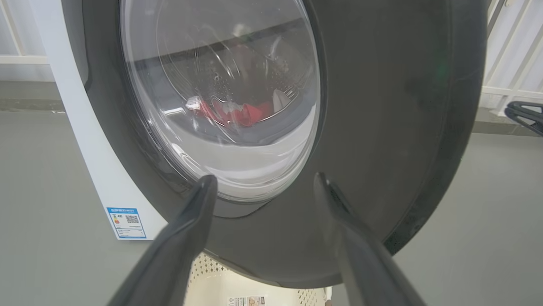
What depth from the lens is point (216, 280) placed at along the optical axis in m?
0.570

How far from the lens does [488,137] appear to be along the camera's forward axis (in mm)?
1420

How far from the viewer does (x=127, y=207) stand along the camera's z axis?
551 mm

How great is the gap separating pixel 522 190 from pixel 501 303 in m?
0.677

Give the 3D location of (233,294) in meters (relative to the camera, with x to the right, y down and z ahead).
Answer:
(-0.087, 0.326, 0.547)

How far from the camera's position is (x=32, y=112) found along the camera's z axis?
4.088 ft

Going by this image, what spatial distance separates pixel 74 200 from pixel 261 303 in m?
0.675

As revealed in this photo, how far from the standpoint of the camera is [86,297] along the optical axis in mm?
513

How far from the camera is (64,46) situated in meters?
0.366

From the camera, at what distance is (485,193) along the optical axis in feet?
3.155

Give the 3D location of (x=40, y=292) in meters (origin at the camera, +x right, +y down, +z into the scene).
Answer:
(-0.525, 0.316, 0.508)

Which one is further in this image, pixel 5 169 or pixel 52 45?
pixel 5 169

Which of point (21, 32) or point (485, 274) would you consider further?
point (21, 32)

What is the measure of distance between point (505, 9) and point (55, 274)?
2175 millimetres

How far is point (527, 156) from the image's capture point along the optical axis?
4.122ft

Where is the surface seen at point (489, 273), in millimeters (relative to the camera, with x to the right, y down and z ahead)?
(605, 332, 650)

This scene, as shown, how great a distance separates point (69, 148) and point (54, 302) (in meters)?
0.713

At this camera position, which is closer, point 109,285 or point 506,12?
point 109,285

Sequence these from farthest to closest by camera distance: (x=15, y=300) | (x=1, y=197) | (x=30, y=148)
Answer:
(x=30, y=148), (x=1, y=197), (x=15, y=300)

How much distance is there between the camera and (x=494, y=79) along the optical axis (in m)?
1.447

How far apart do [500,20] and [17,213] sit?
228.4cm

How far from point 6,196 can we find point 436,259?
134.6 centimetres

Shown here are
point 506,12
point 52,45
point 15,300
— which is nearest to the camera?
point 52,45
